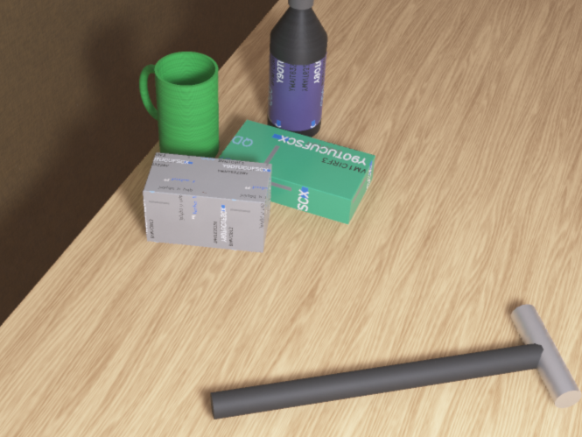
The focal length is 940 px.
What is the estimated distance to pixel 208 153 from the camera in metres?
1.134

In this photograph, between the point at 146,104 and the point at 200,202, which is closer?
the point at 200,202

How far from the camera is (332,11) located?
1.415 metres

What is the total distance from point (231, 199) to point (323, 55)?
9.43 inches

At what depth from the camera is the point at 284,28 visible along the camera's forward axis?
1.093 meters

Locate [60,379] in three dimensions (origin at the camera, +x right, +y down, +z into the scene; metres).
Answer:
(-0.217, 0.152, 0.895)

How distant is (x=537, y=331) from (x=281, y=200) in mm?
327

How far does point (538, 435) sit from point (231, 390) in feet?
0.941

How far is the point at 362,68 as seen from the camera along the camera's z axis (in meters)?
1.306

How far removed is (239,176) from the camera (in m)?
1.011

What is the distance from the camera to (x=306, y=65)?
1.107 m

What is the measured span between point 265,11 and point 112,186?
2.278ft

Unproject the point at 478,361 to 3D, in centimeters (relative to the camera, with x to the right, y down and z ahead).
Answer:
(17.9, 13.6, 90.0)

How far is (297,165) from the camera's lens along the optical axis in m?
1.084

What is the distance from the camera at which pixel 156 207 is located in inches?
39.43

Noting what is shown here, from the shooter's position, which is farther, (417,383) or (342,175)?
(342,175)

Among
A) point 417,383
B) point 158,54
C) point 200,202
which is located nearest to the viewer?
point 417,383
